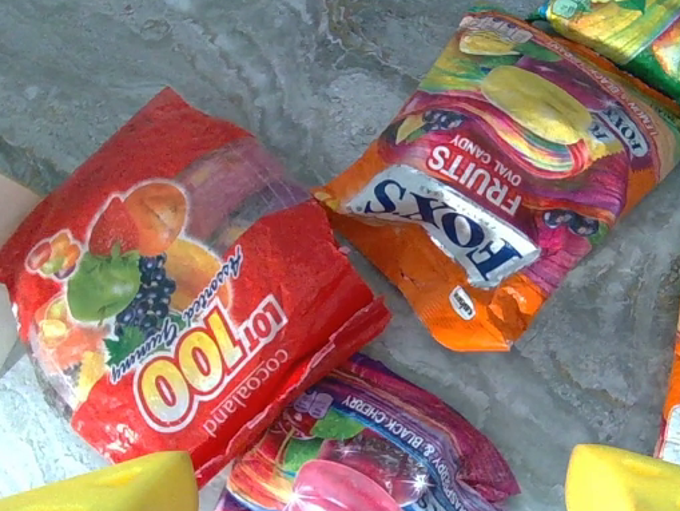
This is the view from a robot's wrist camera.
| depth to pixel (170, 130) | 0.258 meters. |
| depth to the purple packet @ (346, 491) | 0.202 meters. |
| depth to pixel (595, 258) | 0.236 meters. |
| depth to pixel (156, 138) | 0.257 meters. |
| depth to pixel (629, 372) | 0.218 meters. |
| depth to pixel (615, 75) | 0.239 meters. |
| measured depth of pixel (326, 352) | 0.202 meters. |
